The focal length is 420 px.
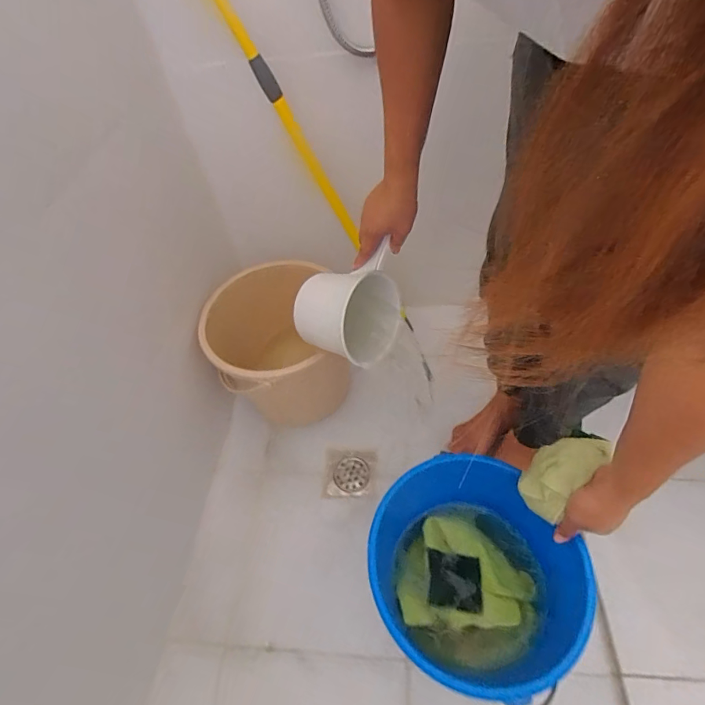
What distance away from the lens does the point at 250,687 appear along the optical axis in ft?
2.11

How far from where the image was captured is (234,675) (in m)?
0.65

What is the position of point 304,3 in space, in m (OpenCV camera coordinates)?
(-0.069, -0.506, 0.601)

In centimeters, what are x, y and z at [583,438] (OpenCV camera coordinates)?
(26.8, 10.0, 48.1)

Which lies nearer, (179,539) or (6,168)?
(6,168)

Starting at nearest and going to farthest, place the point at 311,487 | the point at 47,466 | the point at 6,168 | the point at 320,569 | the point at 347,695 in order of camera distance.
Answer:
1. the point at 6,168
2. the point at 47,466
3. the point at 347,695
4. the point at 320,569
5. the point at 311,487

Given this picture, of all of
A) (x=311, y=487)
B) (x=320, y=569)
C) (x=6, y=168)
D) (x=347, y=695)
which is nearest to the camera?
(x=6, y=168)

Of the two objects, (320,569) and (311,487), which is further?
(311,487)

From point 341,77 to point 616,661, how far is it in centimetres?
98.6

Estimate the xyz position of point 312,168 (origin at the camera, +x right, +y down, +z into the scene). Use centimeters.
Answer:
(-7.1, -33.0, 74.5)

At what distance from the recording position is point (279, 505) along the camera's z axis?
83.8cm

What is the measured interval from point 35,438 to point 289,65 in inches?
25.35

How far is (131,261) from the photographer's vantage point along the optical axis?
2.174 ft

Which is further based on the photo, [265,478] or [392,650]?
[265,478]

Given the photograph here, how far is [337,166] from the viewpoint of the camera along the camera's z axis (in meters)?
0.74

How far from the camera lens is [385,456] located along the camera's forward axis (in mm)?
868

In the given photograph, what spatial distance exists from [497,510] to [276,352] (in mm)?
545

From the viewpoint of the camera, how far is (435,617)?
23.75 inches

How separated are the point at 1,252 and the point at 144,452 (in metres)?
0.42

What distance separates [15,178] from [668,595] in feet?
3.49

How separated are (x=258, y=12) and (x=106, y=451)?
69.8 cm

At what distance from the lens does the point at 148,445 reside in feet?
2.45

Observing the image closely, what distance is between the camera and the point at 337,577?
0.75 metres
